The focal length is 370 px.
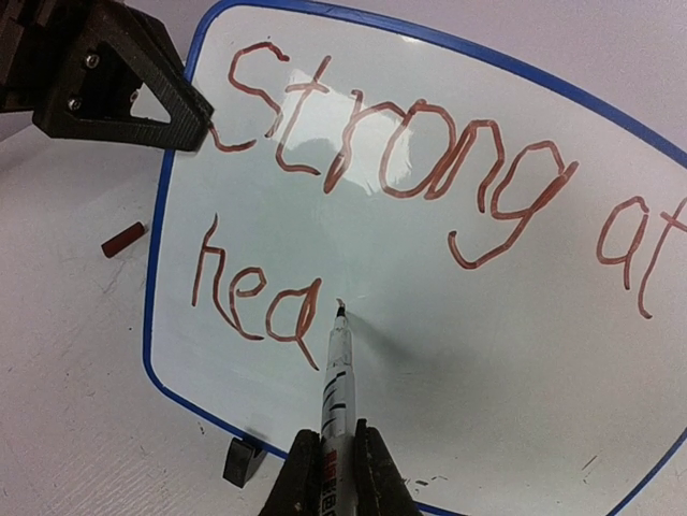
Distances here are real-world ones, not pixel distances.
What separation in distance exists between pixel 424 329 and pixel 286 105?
101 millimetres

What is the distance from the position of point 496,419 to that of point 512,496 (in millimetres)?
58

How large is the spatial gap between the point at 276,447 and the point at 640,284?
0.622 feet

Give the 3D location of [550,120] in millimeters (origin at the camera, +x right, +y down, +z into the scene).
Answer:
(74, -48, 107)

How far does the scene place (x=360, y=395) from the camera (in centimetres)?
15.6

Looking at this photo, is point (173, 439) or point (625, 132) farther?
point (173, 439)

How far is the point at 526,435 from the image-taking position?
0.14m

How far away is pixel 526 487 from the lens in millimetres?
148

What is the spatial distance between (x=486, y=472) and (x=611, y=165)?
148 mm

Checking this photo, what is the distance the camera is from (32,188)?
311mm

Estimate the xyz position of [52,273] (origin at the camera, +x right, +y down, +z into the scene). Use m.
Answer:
(-0.242, 0.011, 0.253)

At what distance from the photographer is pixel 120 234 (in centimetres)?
27.9

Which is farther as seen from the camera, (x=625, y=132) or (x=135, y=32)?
(x=135, y=32)

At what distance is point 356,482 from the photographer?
0.238 feet

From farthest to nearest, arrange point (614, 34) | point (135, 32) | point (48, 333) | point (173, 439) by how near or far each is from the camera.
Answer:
point (614, 34) → point (48, 333) → point (173, 439) → point (135, 32)

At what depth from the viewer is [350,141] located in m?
0.13

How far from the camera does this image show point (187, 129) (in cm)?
13.7

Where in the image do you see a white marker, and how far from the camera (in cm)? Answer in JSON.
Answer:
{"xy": [338, 376], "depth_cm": 11.2}
